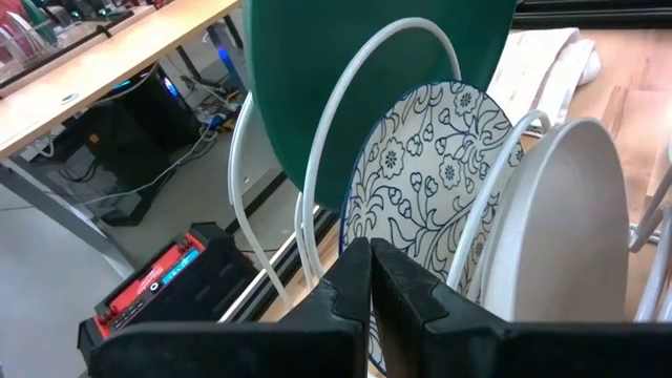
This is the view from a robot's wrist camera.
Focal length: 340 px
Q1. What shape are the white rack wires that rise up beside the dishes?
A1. Curved arches or loops

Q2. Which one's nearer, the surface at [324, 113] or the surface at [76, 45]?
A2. surface at [324, 113]

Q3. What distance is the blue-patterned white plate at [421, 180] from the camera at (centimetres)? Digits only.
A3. 23.1

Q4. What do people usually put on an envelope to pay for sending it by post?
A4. A postage stamp

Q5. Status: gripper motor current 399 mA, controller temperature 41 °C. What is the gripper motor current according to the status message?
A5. The gripper motor current is 399 mA.

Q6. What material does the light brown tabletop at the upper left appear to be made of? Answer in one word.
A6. Wood

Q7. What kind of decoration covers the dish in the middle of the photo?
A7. It has dark blue flowers and curling vines on a white background.

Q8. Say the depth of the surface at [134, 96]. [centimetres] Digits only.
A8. 203.5

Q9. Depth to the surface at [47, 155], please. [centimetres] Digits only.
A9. 163.0

